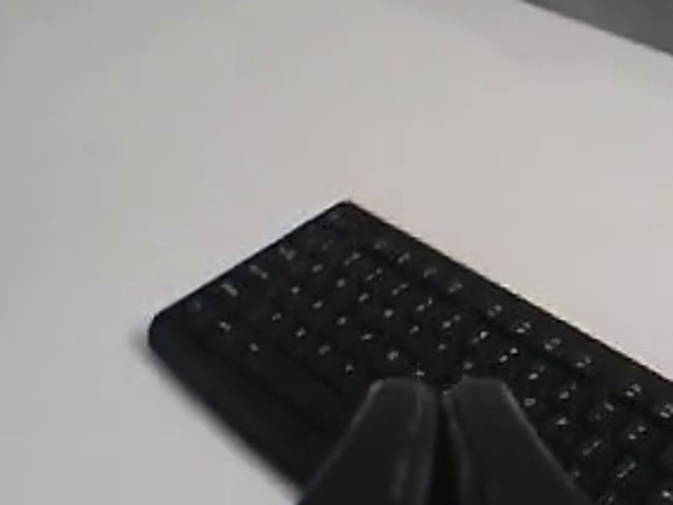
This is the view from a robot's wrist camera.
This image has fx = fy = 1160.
Please give distance of the point at column 3, row 266 from the point at column 235, row 307. (Unit: millimeters) Tell me briefly. ~159mm
Identify the one closer to the camera: the point at column 3, row 266 or the point at column 304, row 385. Tell me briefly. I'd say the point at column 304, row 385.
Can you tell how far the point at column 257, row 48 is from the camera? (Unit: millimeters) Tell me briefly. Estimated at 862mm.
What distance separates the point at column 257, row 48 from the point at column 515, row 499? (Unit: millimeters) Tell me briefly. Just about 794mm.
Compute the depth of the point at column 515, row 499 in camera coordinates. (Unit: millimeters) Tell me briefly. About 90mm.
Compare the point at column 235, row 307 with the point at column 667, row 439: which one is closer to the camera? Tell me briefly. The closer one is the point at column 667, row 439.
Please report the distance between the lens and the point at column 591, row 458. (Unit: millimeters) Tell me briefly. About 478mm from the camera.
